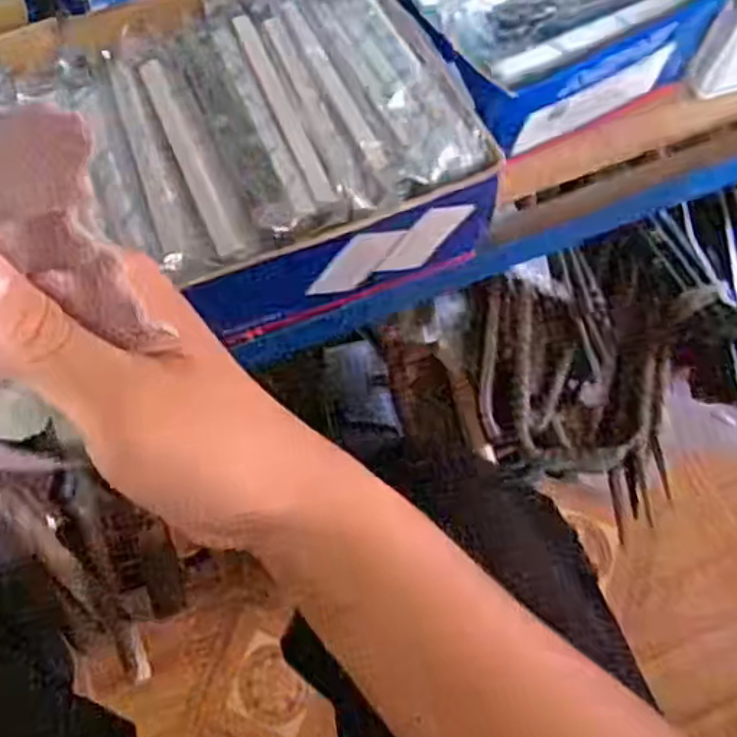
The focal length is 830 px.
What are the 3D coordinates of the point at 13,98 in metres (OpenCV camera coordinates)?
(-0.173, -0.131, 0.370)

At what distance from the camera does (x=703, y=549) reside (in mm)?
1144

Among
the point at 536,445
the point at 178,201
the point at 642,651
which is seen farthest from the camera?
the point at 642,651

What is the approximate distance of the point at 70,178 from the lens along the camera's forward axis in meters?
0.194

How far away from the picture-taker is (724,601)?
1.137 metres

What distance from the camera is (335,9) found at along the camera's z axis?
15.35 inches

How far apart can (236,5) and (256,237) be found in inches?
5.22

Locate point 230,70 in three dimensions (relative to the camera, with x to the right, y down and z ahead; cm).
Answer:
(-6.7, -14.5, 38.0)

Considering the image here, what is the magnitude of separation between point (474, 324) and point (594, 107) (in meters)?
0.505

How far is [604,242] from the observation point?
95.2cm

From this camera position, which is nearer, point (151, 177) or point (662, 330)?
point (151, 177)

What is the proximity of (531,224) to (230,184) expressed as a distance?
0.192 m

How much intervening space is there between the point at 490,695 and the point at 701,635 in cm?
90.2

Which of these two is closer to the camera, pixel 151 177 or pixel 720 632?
pixel 151 177

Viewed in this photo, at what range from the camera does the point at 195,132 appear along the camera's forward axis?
14.63 inches

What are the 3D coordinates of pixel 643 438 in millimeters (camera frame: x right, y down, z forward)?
(282, 62, 948)

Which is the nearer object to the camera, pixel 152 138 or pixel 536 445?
pixel 152 138

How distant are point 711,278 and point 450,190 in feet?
2.243

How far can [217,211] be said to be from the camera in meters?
0.354

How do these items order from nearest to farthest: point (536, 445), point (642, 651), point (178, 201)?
1. point (178, 201)
2. point (536, 445)
3. point (642, 651)

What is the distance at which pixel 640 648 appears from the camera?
110.4 centimetres

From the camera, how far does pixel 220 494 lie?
0.245 meters

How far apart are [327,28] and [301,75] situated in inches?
1.21
